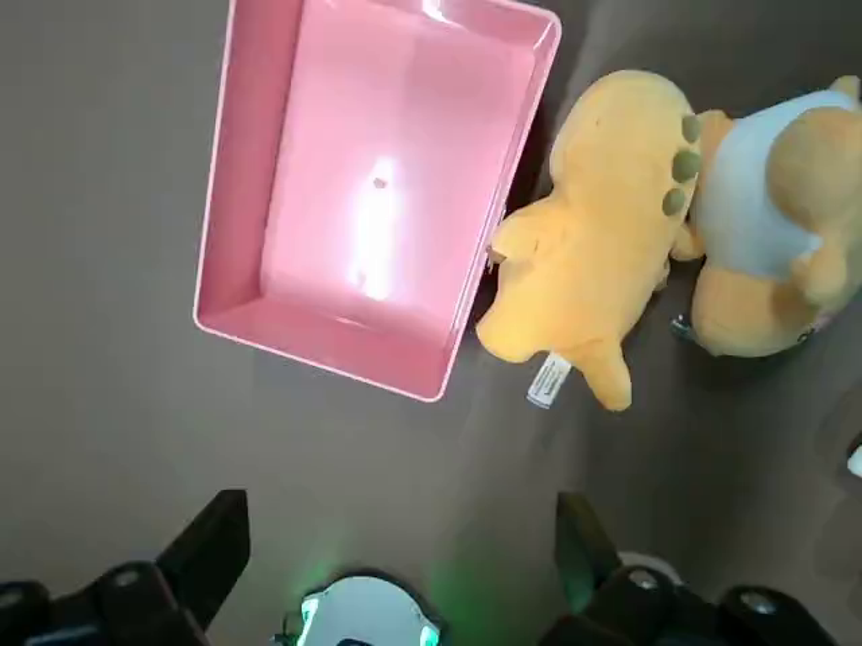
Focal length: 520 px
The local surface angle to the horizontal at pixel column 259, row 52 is 85°.
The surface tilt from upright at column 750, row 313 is 60°.
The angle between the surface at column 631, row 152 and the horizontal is 20°.
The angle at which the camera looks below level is 70°.
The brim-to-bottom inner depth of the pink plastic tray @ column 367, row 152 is 9.3 centimeters.
